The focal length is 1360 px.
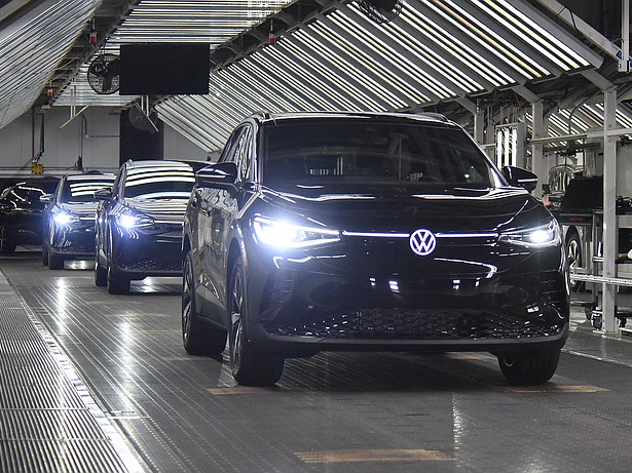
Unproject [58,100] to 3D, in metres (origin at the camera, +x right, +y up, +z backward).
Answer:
(-7.95, 4.21, -41.98)

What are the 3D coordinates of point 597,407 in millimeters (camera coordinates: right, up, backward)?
(1511, -921, -7290)

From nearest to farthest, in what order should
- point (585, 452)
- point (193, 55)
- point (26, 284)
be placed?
point (585, 452) < point (26, 284) < point (193, 55)

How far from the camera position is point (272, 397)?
7.53 m

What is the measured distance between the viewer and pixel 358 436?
246 inches

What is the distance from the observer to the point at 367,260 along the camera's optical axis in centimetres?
735

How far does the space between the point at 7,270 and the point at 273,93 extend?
284 inches

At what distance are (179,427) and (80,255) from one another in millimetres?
16696

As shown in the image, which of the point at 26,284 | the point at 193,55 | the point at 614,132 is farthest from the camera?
the point at 193,55

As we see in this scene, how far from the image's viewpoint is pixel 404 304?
734 centimetres

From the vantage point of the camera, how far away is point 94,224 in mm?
22878

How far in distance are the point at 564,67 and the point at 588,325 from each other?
9.68ft

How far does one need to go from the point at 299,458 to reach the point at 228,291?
8.16 feet

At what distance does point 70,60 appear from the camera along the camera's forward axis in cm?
3032

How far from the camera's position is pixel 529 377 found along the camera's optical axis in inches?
322

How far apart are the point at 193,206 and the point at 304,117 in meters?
1.38

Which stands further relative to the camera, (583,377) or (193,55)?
(193,55)

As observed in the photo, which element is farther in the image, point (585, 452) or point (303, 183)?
point (303, 183)

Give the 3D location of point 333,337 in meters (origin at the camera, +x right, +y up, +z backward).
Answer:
(0.09, -0.55, -7.36)

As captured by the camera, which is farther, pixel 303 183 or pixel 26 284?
pixel 26 284

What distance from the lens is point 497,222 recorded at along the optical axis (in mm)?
7601

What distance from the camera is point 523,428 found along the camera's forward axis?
21.5ft

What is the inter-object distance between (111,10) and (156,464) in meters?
18.6
